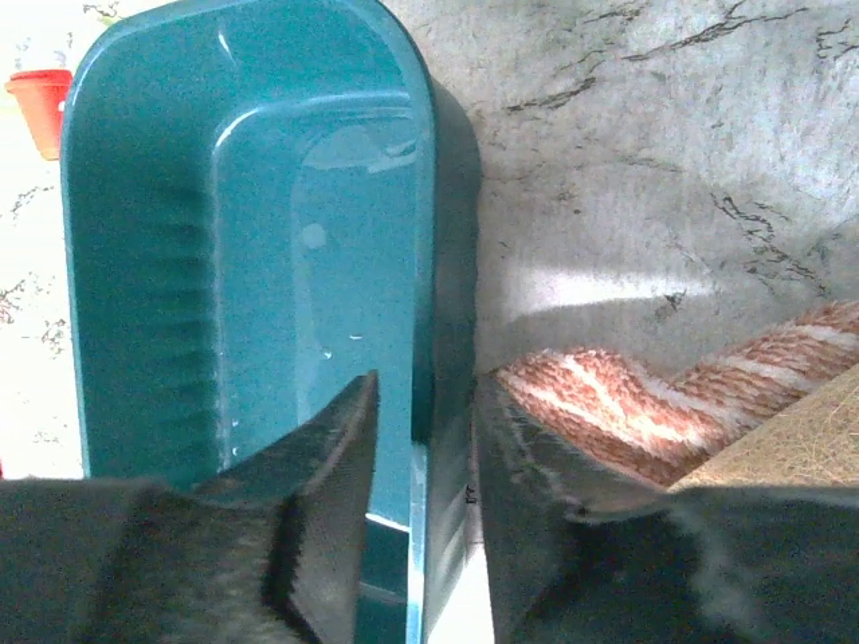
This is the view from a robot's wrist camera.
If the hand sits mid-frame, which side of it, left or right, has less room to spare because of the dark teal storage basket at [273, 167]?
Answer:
left
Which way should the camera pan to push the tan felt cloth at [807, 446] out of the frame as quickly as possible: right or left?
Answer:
left
